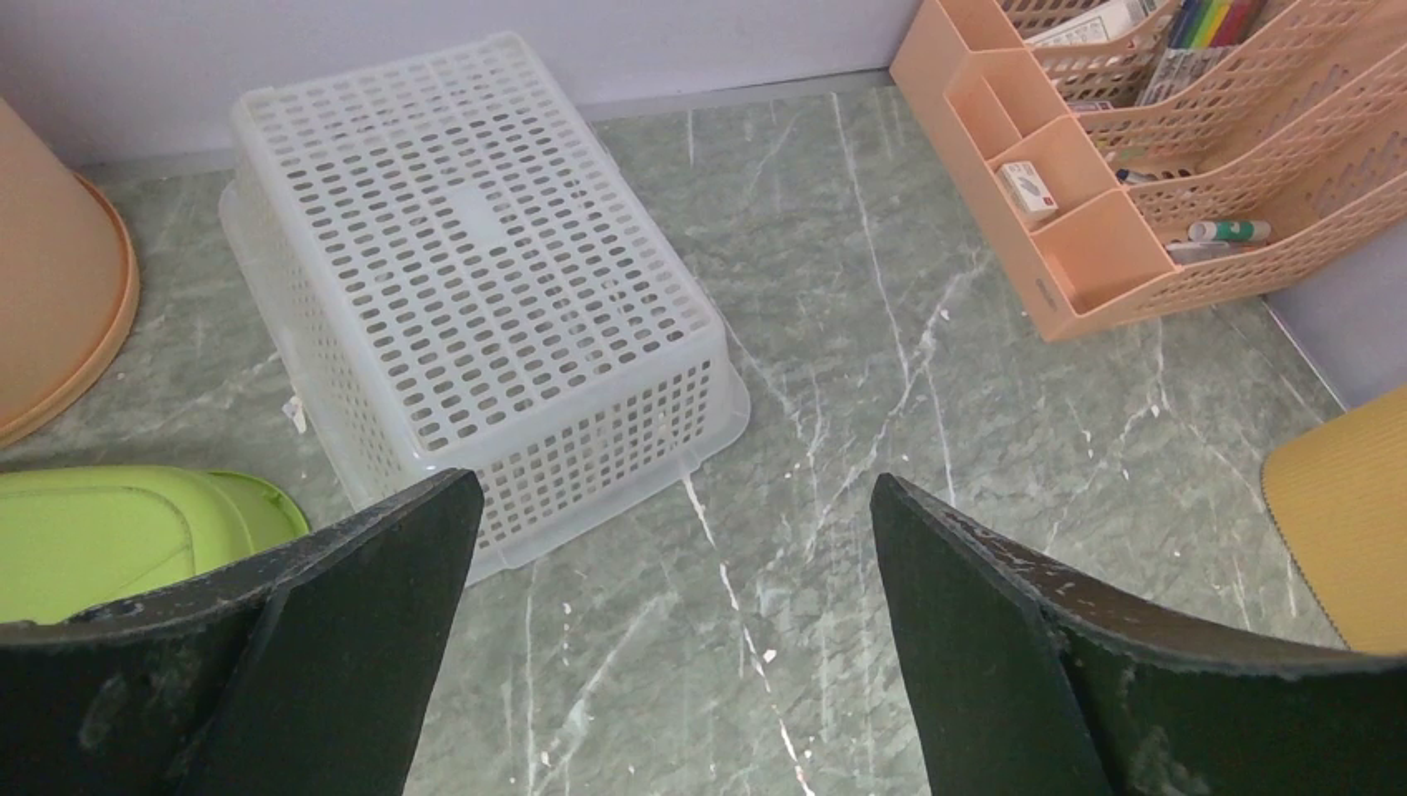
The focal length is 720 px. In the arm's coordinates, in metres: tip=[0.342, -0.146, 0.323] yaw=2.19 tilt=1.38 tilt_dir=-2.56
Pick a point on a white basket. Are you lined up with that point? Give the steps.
White basket: pixel (495, 324)
Going straight down, the gripper lands at: (589, 676)
Error right in the picture: about -0.071 m
Error up in the picture: about 0.168 m
Picture right, in the arm's axes = (cos(yaw), sin(yaw)) = (cos(2.19), sin(2.19)) = (-0.580, 0.814)
Picture up, in the arm's axes = (-sin(yaw), cos(yaw)) = (-0.814, -0.580)
Move = error right * picture right + error up * picture up = -0.071 * (-0.580, 0.814) + 0.168 * (-0.814, -0.580) = (-0.096, -0.155) m
Target = tip + move = (0.342, -0.146) + (-0.096, -0.155) = (0.246, -0.301) m
Length of the move = sqrt((-0.096)^2 + (-0.155)^2) = 0.182 m
Lined up (within 0.02 m)? 0.182 >= 0.02, so no
